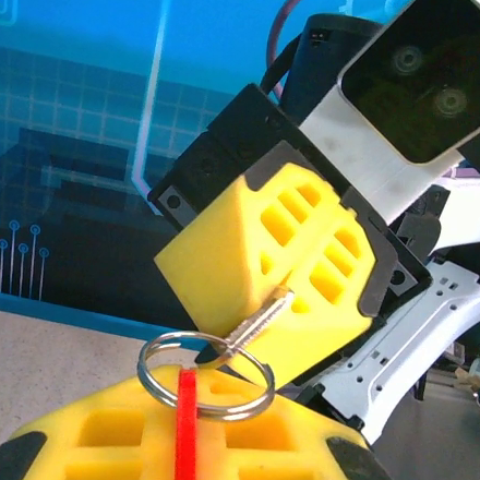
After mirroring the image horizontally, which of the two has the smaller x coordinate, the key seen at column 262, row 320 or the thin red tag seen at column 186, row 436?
The key.

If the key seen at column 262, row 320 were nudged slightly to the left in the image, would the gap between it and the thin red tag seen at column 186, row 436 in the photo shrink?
Yes.

